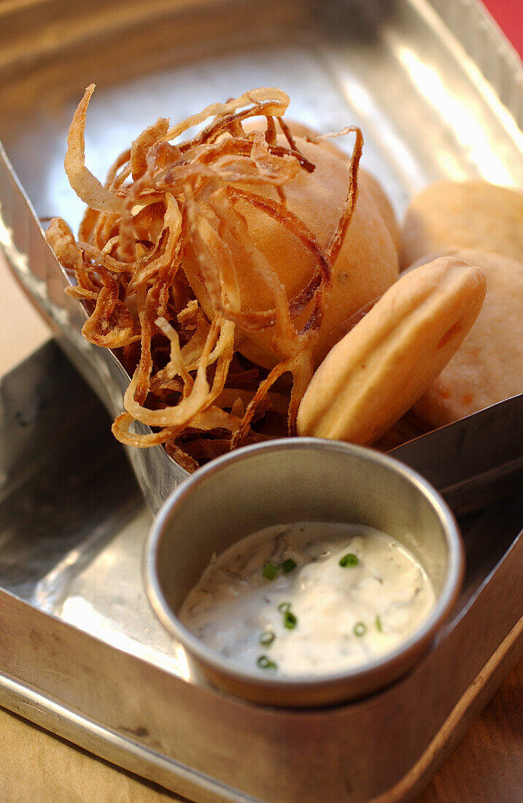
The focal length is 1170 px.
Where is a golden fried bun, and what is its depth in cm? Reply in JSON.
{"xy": [297, 263], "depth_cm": 27.8}
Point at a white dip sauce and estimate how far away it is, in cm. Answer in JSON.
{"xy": [310, 599], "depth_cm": 23.7}
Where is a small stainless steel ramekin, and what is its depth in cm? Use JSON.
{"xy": [289, 500], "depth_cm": 25.9}
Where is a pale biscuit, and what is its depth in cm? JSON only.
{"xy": [392, 353], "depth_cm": 24.5}
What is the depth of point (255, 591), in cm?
24.3
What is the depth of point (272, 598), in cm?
24.0
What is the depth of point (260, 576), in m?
0.247
